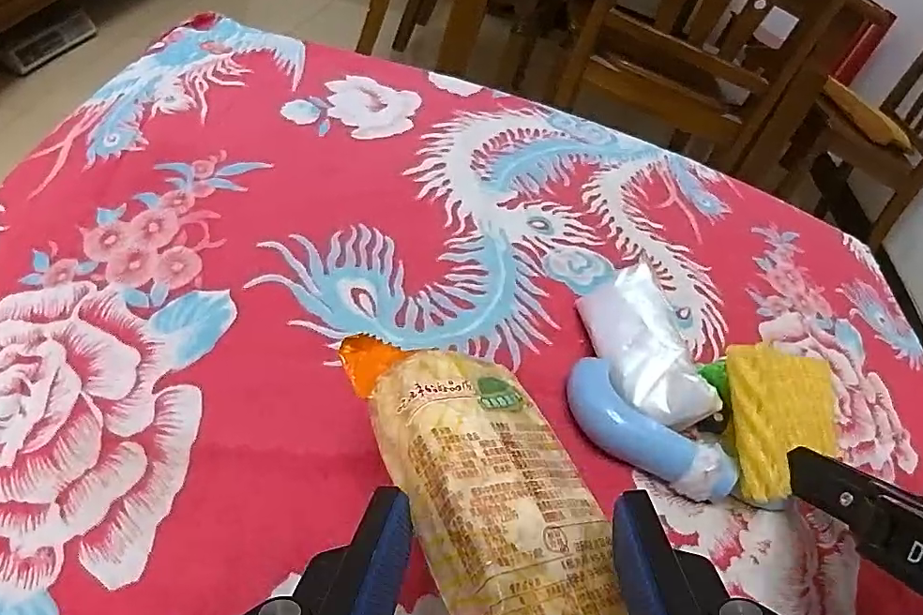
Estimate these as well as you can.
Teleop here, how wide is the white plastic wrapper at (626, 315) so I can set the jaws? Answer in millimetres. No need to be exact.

30 mm

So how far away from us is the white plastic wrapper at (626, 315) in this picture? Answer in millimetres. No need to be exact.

221 mm

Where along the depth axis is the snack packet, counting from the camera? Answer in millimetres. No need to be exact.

116 mm

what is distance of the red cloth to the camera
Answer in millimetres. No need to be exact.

151 mm

